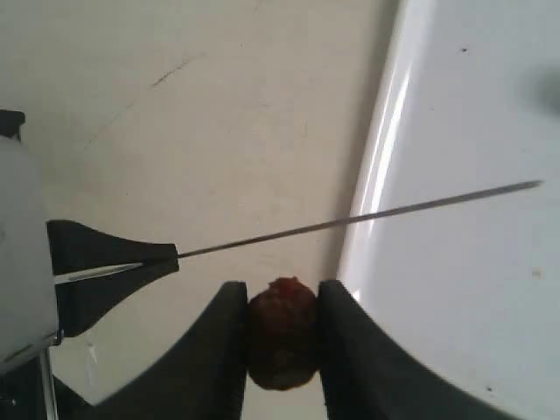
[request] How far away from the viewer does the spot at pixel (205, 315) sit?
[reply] 9.6 centimeters
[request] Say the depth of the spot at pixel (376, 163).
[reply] 27.3 centimeters
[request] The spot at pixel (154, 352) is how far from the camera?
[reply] 39.9 centimeters
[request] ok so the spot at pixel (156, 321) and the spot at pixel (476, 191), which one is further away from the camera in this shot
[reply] The spot at pixel (156, 321)
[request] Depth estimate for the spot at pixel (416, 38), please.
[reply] 25.7 centimeters
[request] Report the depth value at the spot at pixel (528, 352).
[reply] 23.8 centimeters
